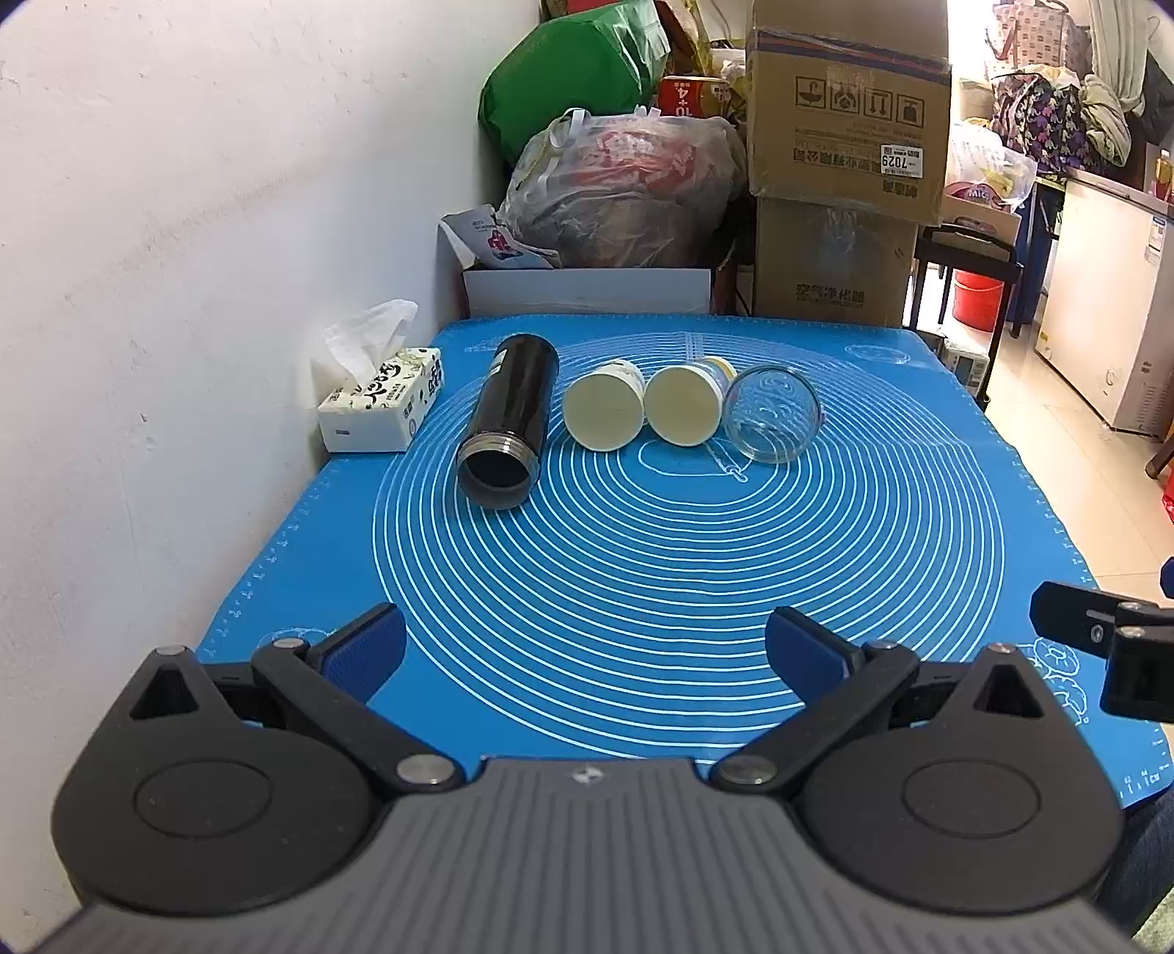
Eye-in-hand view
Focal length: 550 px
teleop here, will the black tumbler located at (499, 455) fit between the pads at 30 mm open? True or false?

false

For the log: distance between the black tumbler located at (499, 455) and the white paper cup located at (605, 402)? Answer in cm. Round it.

Around 11 cm.

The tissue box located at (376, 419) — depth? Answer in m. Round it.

Around 0.48 m.

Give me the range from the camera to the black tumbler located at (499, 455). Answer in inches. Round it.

Close to 16 in.

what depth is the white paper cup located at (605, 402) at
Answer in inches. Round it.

Close to 18 in.

